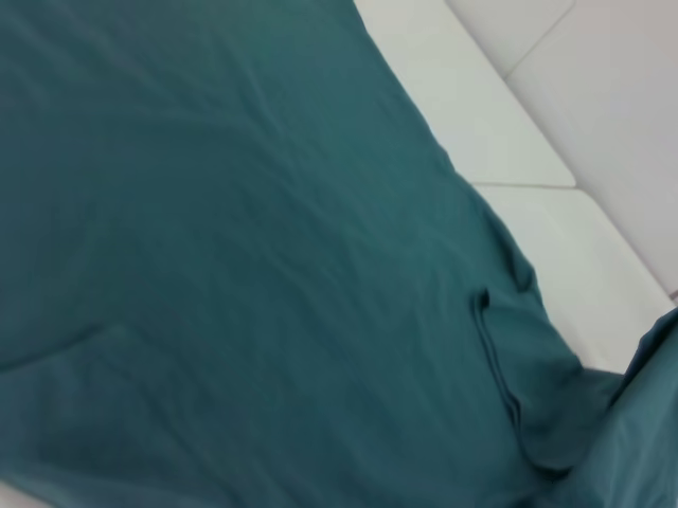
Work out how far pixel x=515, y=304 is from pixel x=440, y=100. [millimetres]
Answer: 297 millimetres
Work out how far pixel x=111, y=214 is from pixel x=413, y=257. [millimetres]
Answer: 240 millimetres
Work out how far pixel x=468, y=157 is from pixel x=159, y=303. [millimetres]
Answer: 447 millimetres
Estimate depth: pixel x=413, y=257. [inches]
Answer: 20.1 inches
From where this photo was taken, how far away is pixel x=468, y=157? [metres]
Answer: 0.695 metres
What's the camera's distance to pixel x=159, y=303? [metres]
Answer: 0.341 metres
